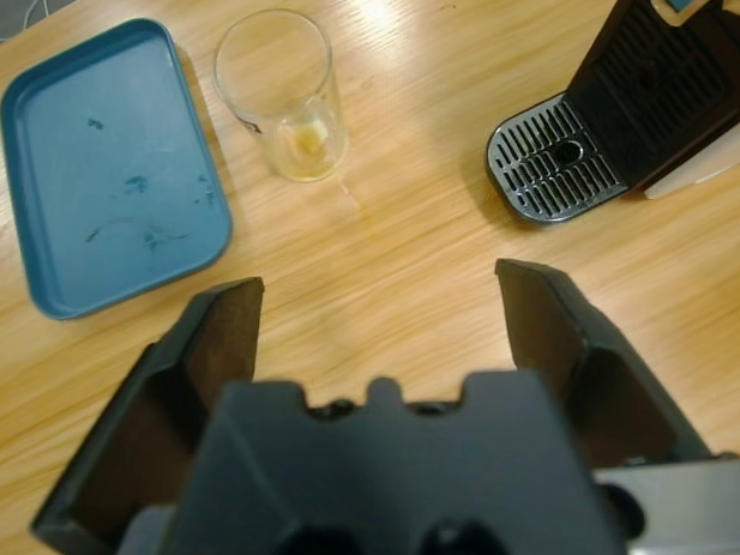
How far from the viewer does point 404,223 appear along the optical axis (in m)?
0.273

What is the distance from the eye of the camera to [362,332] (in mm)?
259

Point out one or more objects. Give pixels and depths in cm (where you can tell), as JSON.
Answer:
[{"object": "blue tray", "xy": [101, 162], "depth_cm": 30.7}, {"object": "clear glass", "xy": [277, 91]}]

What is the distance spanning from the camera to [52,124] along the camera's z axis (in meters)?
0.320

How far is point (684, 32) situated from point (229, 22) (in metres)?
0.329

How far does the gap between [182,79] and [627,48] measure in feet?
1.031

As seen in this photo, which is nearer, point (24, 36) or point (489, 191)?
point (489, 191)

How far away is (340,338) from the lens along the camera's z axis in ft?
0.851

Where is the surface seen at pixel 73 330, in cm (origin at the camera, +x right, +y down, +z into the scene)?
(-23.2, 4.1, 27.9)

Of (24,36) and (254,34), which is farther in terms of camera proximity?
(24,36)

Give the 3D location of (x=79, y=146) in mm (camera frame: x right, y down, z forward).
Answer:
(-245, -110, 312)

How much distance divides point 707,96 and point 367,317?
22.0cm

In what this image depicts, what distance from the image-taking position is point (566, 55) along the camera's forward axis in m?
0.289

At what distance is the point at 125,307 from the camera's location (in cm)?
27.9

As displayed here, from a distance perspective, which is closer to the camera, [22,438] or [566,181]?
[566,181]

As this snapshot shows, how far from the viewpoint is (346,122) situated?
0.295 meters

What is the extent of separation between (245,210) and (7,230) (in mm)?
209

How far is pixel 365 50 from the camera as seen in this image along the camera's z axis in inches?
12.07
